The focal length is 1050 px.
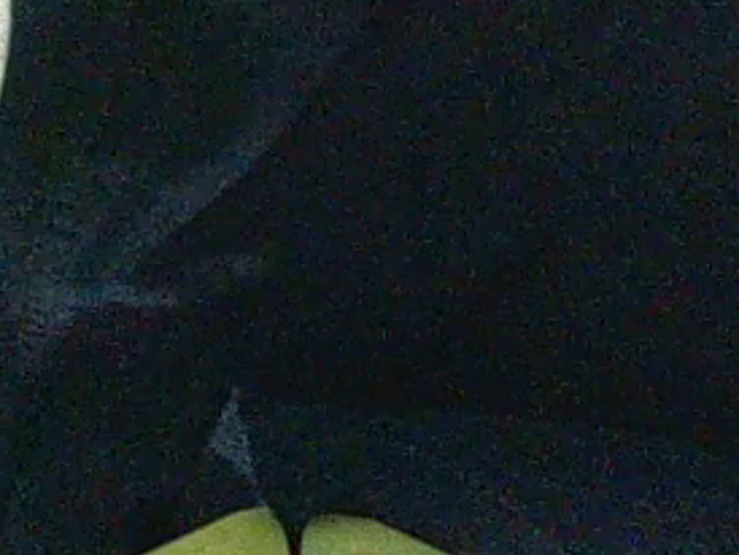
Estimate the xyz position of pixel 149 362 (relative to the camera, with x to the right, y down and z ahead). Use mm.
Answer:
(-54, 20, 254)

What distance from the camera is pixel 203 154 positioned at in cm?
25.4

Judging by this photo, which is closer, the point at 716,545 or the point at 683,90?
the point at 716,545

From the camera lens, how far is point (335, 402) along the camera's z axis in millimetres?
267

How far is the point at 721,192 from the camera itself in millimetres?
284

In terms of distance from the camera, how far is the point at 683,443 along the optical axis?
0.28 m

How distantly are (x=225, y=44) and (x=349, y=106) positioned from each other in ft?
0.12

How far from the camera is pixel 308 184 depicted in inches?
10.36

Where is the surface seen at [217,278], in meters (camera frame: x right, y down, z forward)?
(-0.038, 0.000, 0.258)

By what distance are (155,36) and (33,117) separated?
3.6 cm

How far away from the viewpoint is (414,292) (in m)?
0.27

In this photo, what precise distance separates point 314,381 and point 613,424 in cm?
7.9

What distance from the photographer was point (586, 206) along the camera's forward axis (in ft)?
0.91

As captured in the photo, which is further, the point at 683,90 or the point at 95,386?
the point at 683,90

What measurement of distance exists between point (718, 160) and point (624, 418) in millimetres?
72

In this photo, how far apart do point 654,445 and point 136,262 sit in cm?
14.0

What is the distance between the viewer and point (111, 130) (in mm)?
249

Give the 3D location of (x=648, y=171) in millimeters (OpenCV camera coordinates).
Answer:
(73, -28, 281)

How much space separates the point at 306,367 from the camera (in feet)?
0.88

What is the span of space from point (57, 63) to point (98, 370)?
0.246 ft
